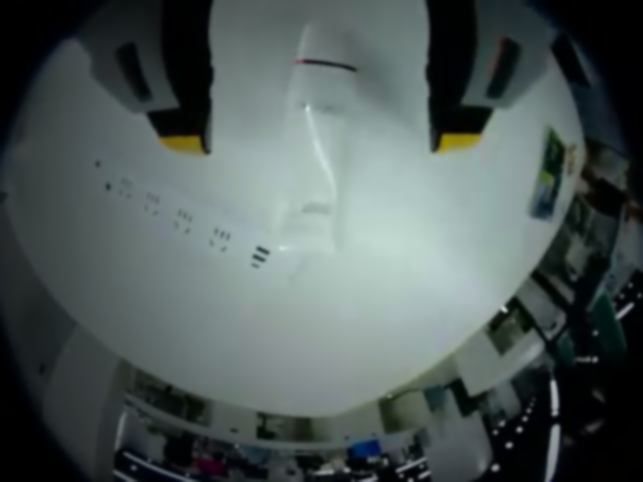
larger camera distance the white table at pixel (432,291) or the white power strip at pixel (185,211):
the white table
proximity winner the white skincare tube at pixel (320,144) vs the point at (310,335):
the white skincare tube at pixel (320,144)
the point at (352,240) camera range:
19.8 cm
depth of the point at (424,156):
16.0 cm
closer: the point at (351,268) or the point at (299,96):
the point at (299,96)
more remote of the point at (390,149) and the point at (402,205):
the point at (402,205)
